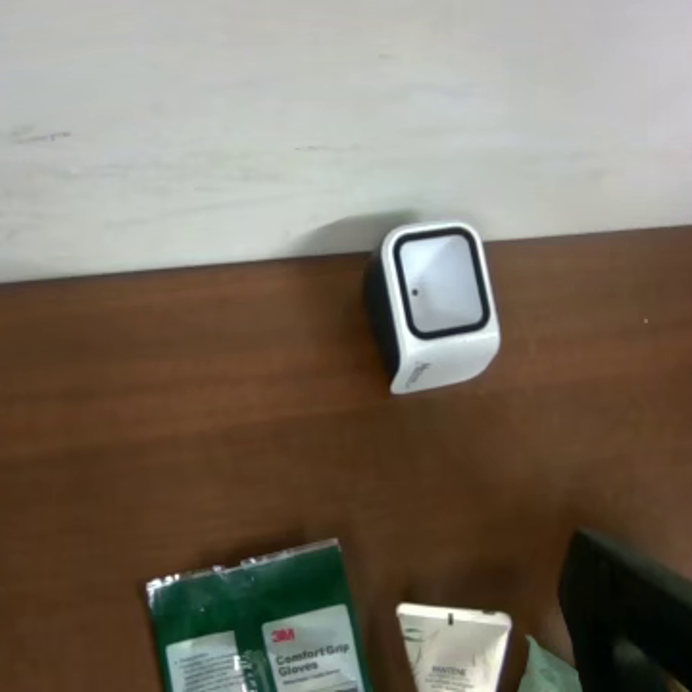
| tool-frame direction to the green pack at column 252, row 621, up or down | Down. |
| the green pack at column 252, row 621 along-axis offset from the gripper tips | 24 cm. |
